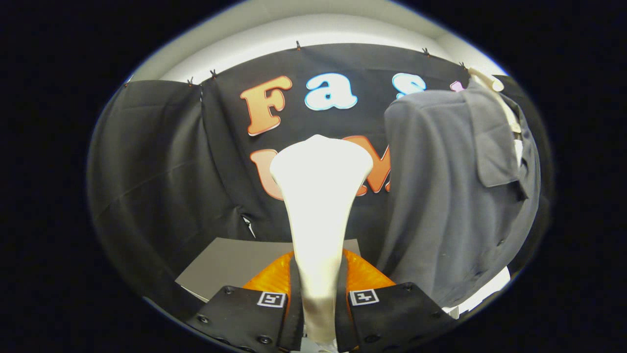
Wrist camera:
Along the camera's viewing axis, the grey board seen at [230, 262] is 39 cm out.
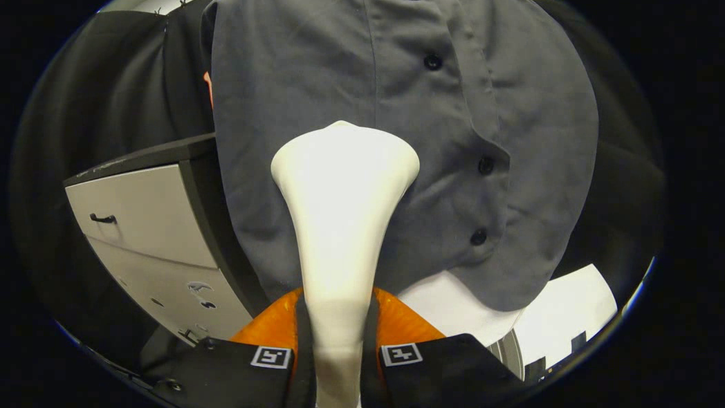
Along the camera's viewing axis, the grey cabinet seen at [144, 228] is 20 cm out.
